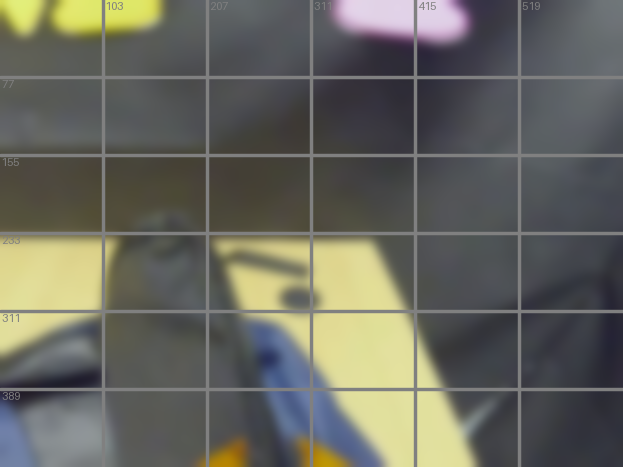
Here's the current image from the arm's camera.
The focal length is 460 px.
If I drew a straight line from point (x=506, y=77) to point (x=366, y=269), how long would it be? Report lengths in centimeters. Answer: Roughly 38.9 cm.
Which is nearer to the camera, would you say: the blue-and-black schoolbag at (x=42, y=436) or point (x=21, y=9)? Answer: The blue-and-black schoolbag at (x=42, y=436) is in front.
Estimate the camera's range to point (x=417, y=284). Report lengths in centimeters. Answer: Roughly 77.5 cm from the viewpoint.
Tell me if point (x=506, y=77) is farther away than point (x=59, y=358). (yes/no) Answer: yes
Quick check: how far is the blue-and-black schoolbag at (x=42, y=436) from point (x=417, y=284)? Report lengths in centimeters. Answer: That's roughly 62.8 cm.
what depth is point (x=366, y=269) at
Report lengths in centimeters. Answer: Estimated at 71.5 cm.
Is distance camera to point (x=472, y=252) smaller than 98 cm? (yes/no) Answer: yes
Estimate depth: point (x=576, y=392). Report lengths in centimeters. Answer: About 73.9 cm.
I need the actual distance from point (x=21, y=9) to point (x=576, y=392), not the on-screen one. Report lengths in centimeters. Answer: Straight line: 116.4 cm.
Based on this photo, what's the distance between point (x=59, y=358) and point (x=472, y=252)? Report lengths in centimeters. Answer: ~62.3 cm
